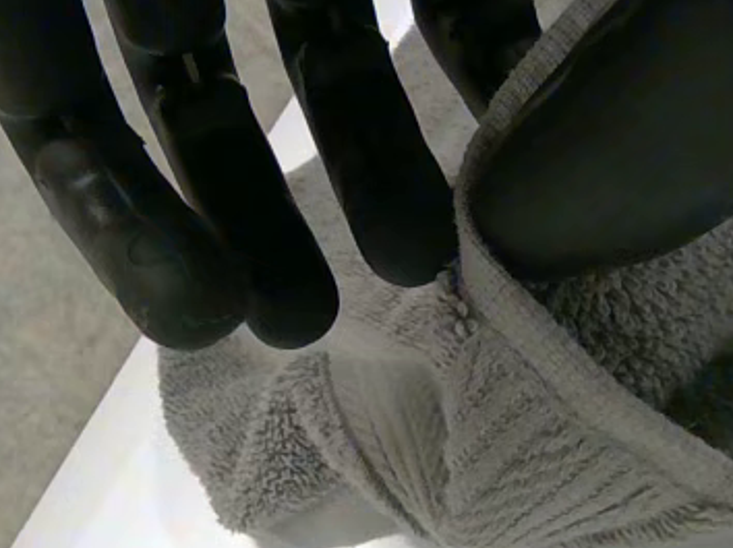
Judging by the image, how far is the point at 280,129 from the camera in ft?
2.114

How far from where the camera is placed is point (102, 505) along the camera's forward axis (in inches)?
18.43

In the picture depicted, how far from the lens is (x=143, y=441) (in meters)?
0.470

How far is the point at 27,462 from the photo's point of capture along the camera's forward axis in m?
0.607

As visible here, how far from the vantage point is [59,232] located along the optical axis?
61.2 centimetres

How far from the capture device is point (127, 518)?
422 mm

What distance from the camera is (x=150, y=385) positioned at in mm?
529
